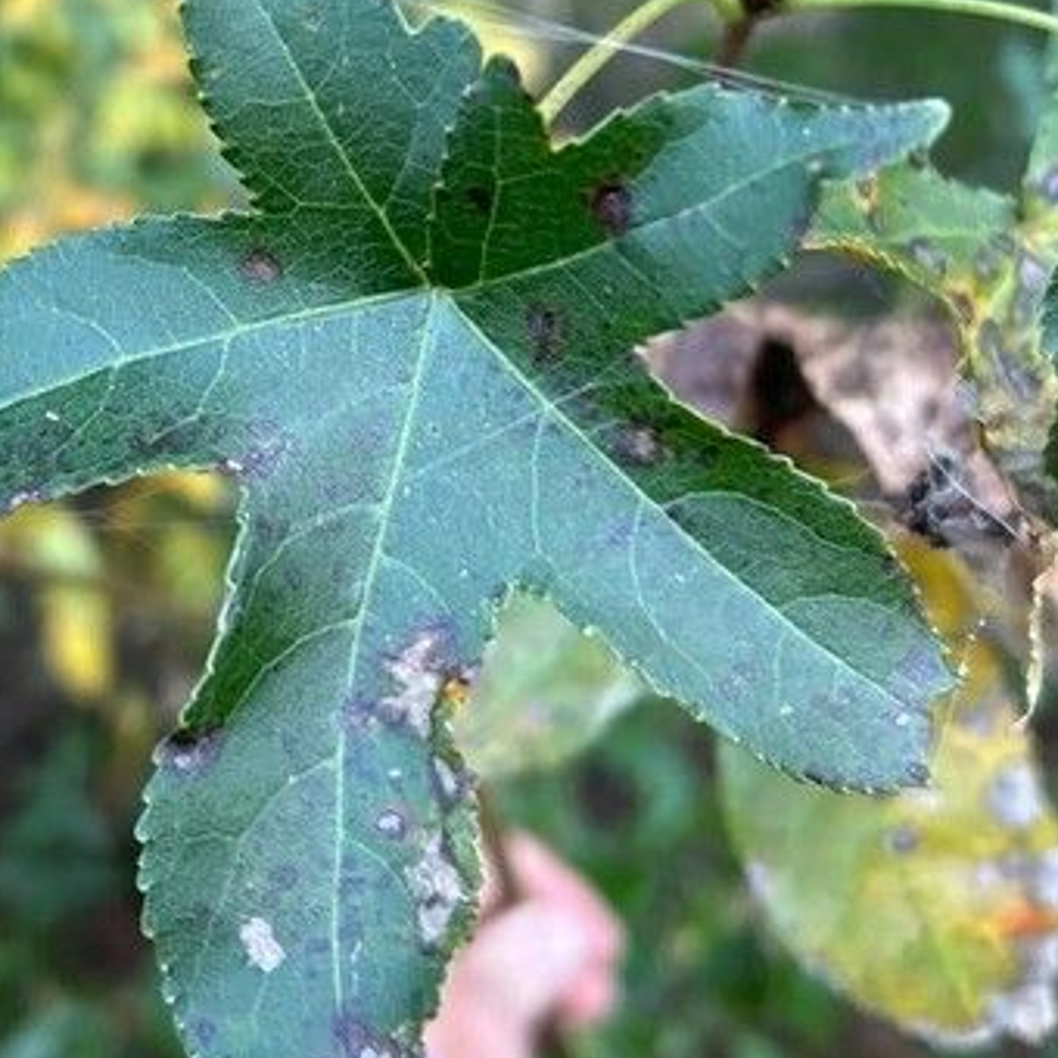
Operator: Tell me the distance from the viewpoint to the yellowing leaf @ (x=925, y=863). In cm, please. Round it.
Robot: 43 cm
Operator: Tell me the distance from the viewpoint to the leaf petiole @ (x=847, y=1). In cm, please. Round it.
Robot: 35 cm
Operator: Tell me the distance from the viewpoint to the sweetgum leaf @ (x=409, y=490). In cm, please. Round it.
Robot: 34 cm
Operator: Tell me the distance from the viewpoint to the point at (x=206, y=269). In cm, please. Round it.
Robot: 34 cm
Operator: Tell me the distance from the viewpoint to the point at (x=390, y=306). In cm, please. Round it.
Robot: 34 cm
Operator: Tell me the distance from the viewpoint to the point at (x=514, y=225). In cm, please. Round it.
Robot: 34 cm
